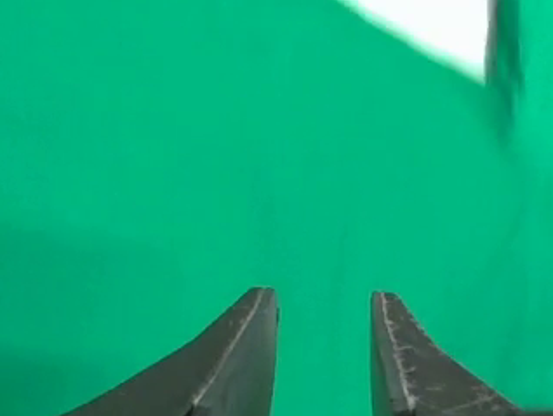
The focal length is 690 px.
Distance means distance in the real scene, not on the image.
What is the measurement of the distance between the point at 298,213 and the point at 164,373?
0.700 feet

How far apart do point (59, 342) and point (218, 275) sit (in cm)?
6.7

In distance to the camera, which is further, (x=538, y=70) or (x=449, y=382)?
(x=538, y=70)

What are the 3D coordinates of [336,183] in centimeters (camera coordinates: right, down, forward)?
(2.9, -1.1, 32.0)

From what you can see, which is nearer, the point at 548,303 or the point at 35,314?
the point at 35,314

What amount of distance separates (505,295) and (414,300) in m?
0.079

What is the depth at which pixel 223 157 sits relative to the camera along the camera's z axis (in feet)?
0.933

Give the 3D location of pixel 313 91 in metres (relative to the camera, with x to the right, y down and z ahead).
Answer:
(0.017, -0.052, 0.310)

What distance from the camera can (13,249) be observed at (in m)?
0.238

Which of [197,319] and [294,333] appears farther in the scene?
[294,333]

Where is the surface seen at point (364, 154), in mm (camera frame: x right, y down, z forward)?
(43, -26, 330)

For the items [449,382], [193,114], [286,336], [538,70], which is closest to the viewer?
[449,382]

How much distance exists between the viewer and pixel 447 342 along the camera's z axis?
0.107 meters

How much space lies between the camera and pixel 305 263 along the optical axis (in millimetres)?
311

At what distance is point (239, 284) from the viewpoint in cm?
29.1

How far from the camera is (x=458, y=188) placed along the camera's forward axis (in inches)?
14.58

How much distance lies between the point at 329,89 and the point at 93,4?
112 mm

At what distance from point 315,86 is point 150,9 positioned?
0.082 metres

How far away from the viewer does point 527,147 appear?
406mm

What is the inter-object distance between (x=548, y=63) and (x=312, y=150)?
197mm

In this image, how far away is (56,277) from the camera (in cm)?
24.7

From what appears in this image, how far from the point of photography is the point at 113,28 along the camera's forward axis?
256mm

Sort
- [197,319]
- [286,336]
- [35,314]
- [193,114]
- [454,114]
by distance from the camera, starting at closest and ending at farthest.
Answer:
1. [197,319]
2. [35,314]
3. [193,114]
4. [286,336]
5. [454,114]
